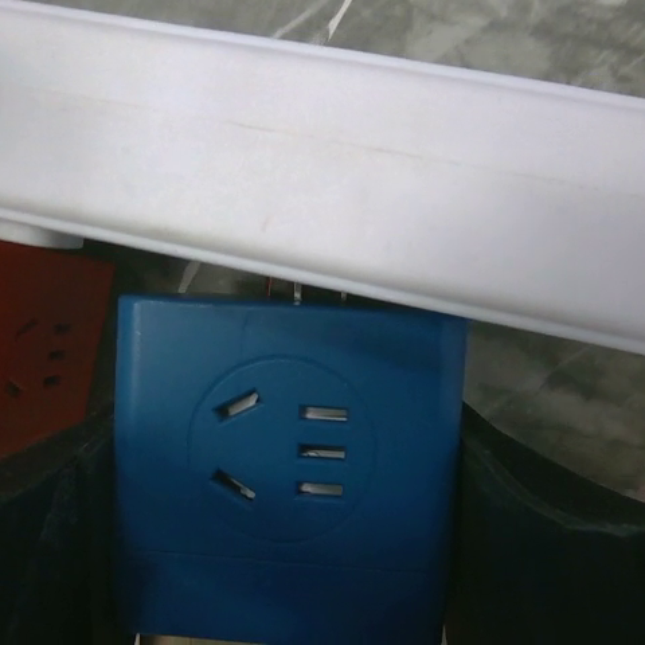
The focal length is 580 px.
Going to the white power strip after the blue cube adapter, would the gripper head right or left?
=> right
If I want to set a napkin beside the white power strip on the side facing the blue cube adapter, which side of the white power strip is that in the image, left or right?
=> left
